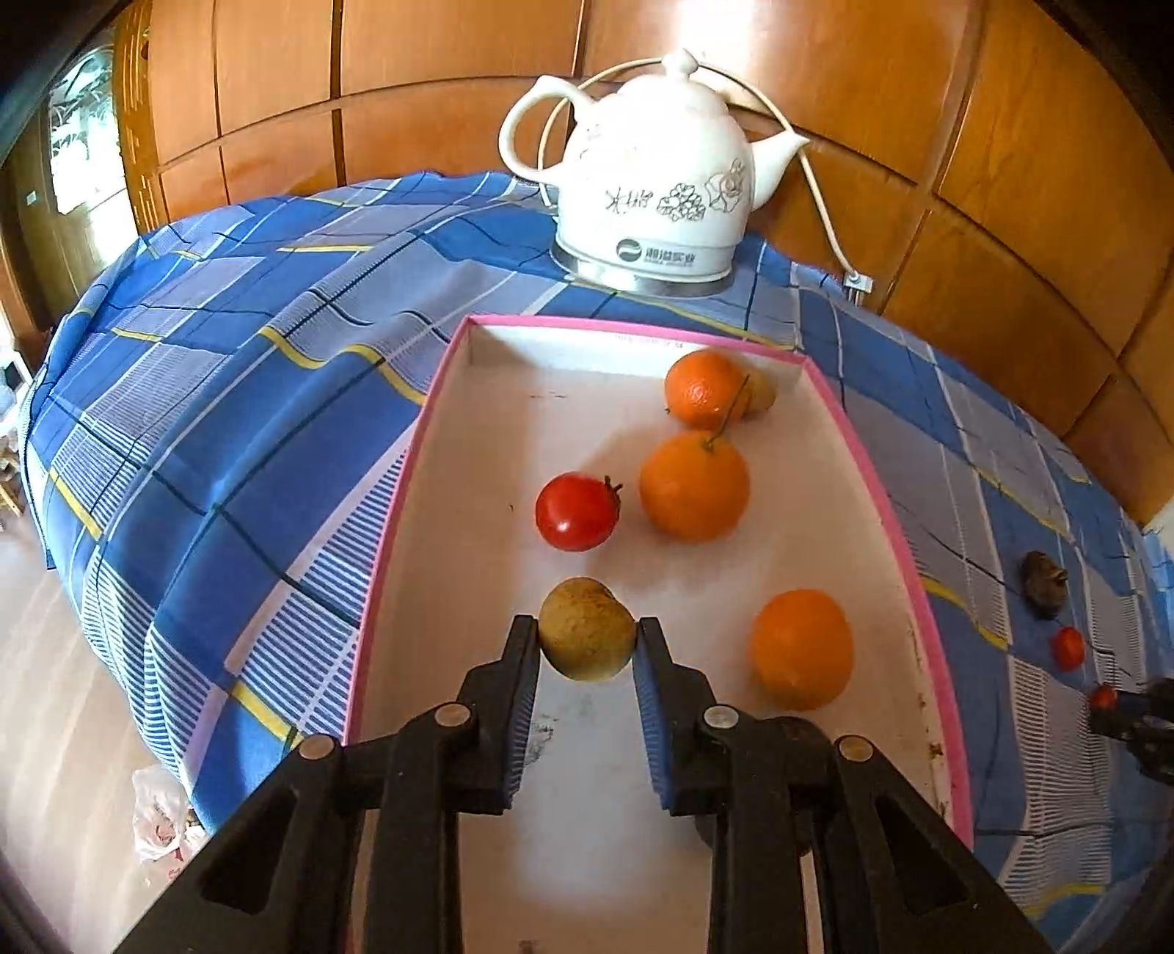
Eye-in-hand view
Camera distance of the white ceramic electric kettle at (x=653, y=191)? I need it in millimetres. 237
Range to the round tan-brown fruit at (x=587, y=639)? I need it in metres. 0.107
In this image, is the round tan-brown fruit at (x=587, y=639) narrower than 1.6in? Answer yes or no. Yes.
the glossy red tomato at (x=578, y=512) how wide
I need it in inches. 1.1
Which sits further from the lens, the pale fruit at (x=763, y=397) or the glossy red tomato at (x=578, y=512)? pale fruit
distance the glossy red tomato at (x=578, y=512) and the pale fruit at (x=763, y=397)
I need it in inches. 4.9
